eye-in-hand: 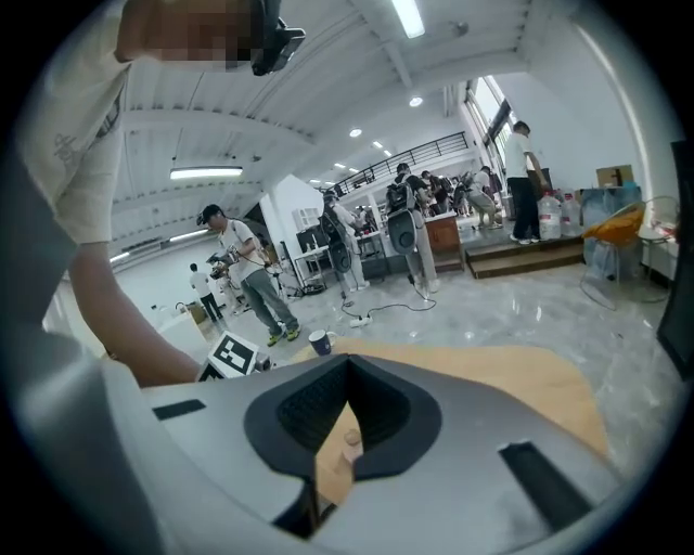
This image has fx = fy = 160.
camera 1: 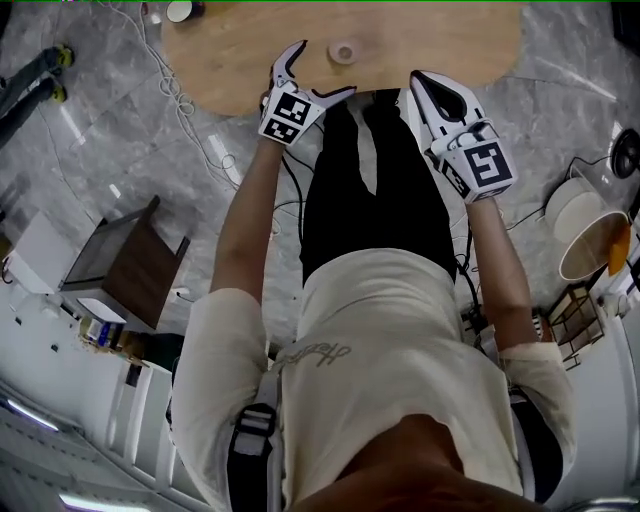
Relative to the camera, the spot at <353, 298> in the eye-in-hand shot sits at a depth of 2.46 meters.
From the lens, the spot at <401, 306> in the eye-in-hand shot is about 1.77 meters away.
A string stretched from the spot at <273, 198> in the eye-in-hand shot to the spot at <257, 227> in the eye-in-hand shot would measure 1.55 meters.
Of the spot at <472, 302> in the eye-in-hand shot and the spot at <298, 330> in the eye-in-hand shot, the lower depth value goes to the spot at <472, 302> in the eye-in-hand shot.
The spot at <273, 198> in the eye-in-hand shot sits 4.06 meters from the camera.
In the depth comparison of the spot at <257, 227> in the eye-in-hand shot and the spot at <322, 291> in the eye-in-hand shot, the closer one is the spot at <322, 291> in the eye-in-hand shot.
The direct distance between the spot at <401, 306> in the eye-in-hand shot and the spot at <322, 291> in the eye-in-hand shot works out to 1.93 meters.
